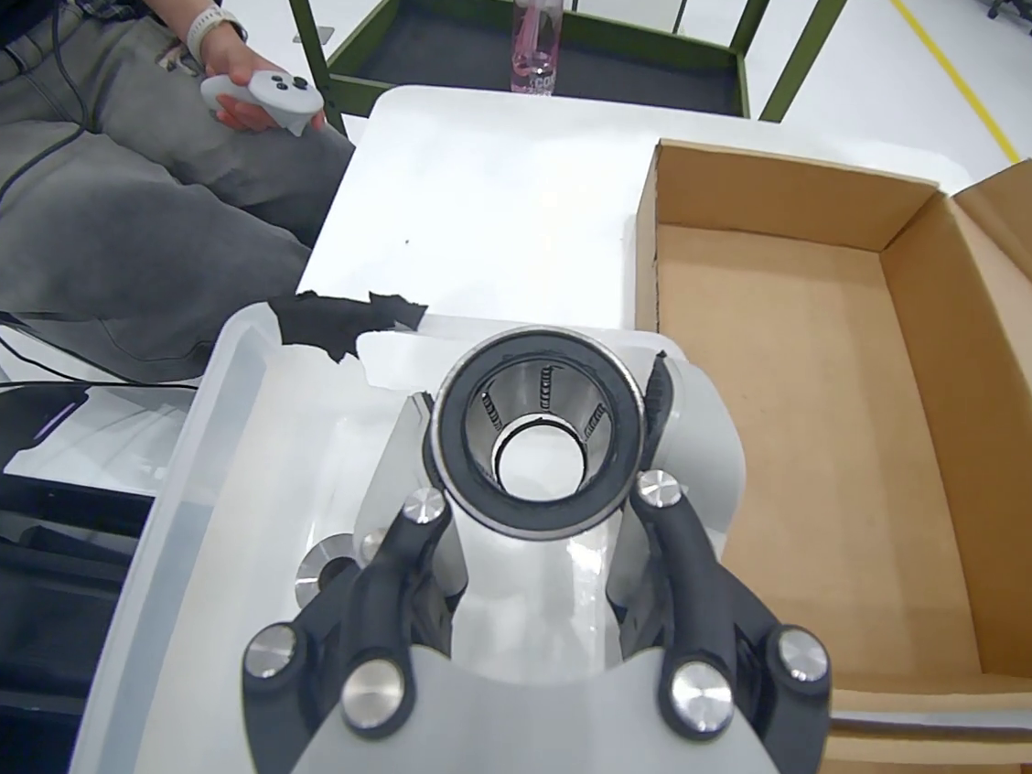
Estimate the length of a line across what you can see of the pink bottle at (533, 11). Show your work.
Real size ≈ 7.3 cm
Edge pixels: (513, 10), (563, 13)
Size in the image = √((563 - 513)² + (13 - 10)²) = 50 px
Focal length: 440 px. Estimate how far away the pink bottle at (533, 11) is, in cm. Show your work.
Distance = focal length × real size / size in the image = 440 × 7.3 / 50 = 64.2 cm
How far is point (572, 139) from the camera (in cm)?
39.1
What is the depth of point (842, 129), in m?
1.483
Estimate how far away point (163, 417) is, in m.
0.501
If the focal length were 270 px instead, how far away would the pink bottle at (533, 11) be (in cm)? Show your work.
Distance = focal length × real size / size in the image = 270 × 7.3 / 50 = 39.4 cm
